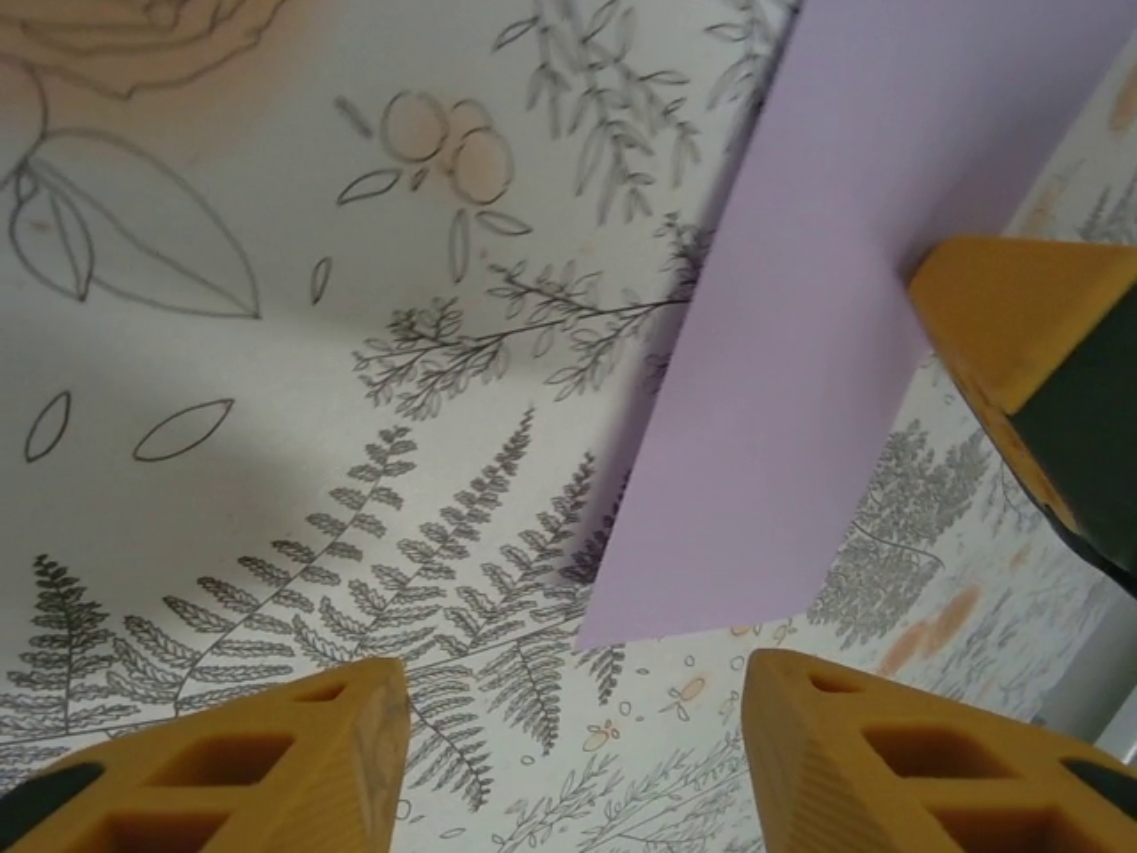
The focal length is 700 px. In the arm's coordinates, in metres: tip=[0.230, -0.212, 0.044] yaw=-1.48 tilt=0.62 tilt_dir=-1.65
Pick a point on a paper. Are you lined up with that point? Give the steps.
Paper: pixel (914, 119)
Spot straight below the gripper: (452, 546)
Error right in the image ~ 0.108 m
Error up in the image ~ 0.057 m
Image right, in the arm's axes = (cos(yaw), sin(yaw)) = (cos(-1.48), sin(-1.48)) = (0.091, -0.996)
Image up, in the arm's axes = (-sin(yaw), cos(yaw)) = (0.996, 0.091)
Move = error right * image right + error up * image up = 0.108 * (0.091, -0.996) + 0.057 * (0.996, 0.091) = (0.067, -0.102) m
Target = tip + move = (0.230, -0.212) + (0.067, -0.102) = (0.297, -0.314) m
Length of the move = sqrt(0.067**2 + (-0.102)**2) = 0.122 m
Lined up (within 0.02 m)? 0.122 >= 0.02, so no
